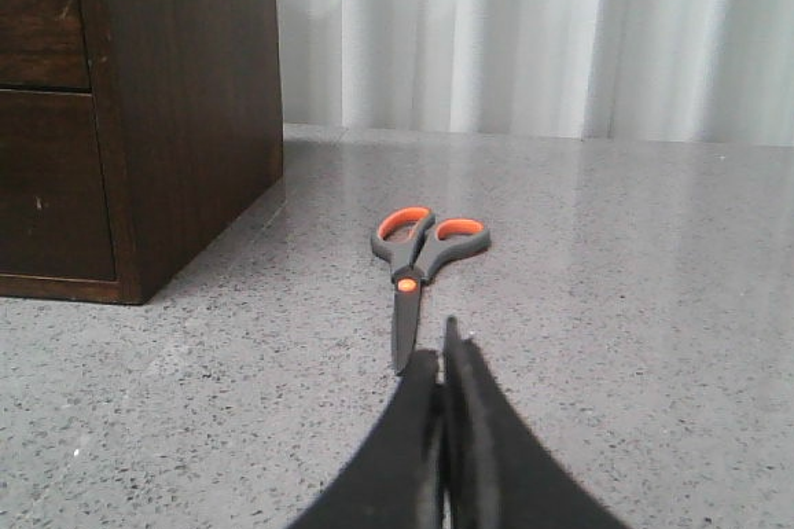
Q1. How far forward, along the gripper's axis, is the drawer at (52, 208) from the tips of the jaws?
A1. ~22.3 cm.

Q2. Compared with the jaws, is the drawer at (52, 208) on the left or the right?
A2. Left.

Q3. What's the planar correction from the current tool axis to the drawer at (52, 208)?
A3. Left 19.7 cm; down 4.7 cm.

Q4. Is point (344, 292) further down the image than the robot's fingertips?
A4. No.

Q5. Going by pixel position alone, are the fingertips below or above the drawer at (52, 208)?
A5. Below.

